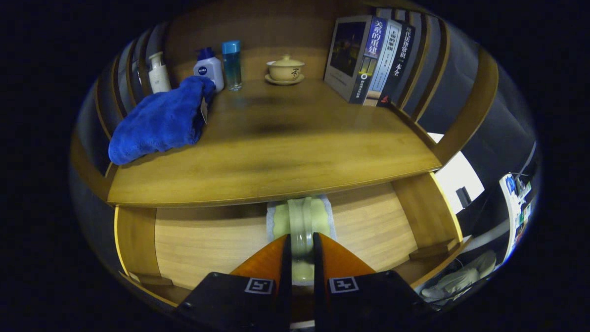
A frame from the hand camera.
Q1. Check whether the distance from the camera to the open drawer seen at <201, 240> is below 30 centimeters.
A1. Yes.

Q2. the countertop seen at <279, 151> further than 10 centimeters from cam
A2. Yes.

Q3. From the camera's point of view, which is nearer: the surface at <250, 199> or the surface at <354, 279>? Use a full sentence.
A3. Between the surface at <250, 199> and the surface at <354, 279>, the one more in the foreground is the surface at <354, 279>.

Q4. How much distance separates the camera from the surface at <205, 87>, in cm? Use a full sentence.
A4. From the look of it, the surface at <205, 87> is 21.5 centimeters from the camera.

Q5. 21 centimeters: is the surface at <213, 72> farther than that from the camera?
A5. Yes.

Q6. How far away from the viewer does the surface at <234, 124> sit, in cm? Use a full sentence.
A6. The surface at <234, 124> is at a depth of 20.5 centimeters.

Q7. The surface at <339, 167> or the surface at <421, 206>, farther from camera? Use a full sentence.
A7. When the surface at <339, 167> and the surface at <421, 206> are compared by camera distance, the farther is the surface at <421, 206>.

